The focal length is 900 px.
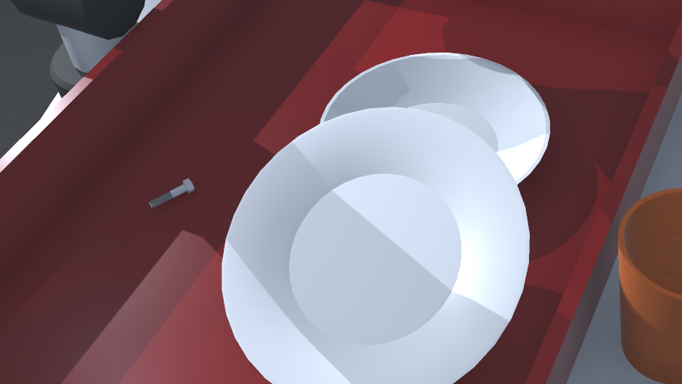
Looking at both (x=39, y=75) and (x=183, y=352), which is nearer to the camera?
(x=183, y=352)

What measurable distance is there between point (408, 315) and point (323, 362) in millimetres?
60

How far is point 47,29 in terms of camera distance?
228.3 centimetres

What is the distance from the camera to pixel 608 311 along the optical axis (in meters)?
0.572

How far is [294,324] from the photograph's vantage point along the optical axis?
0.582 m

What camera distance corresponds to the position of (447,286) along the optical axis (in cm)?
56.1

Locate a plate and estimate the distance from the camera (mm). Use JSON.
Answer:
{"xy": [376, 253], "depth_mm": 586}

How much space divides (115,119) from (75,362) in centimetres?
20.9

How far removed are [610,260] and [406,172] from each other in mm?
143

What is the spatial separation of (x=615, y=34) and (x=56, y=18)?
45.5 cm

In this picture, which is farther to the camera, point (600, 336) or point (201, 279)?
point (201, 279)

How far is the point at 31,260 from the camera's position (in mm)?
656

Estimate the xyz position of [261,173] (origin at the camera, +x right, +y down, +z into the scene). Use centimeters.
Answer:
(-5.5, -1.3, 62.6)

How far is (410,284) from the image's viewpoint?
0.570 m

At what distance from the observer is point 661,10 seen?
723 millimetres

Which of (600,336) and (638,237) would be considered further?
(600,336)

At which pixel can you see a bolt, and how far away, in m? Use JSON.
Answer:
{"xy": [173, 193], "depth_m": 0.677}

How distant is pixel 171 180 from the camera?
69.6cm

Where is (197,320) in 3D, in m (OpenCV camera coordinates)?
(-0.096, 0.086, 0.602)
